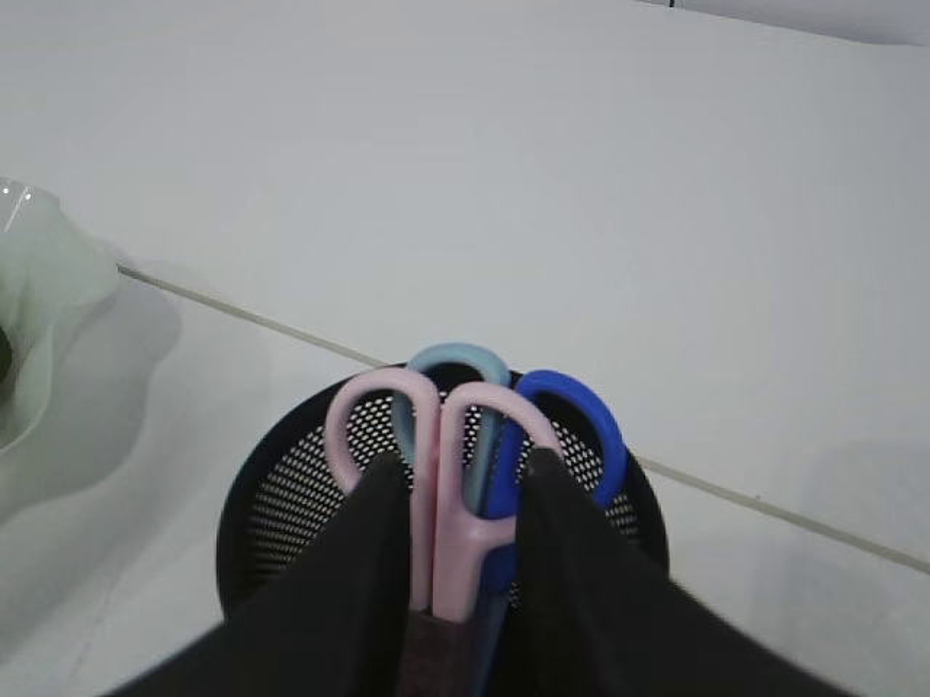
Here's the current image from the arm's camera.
Question: Is the pink scissors positioned less than 1.8 inches from the arm's fingertips?
Answer: Yes.

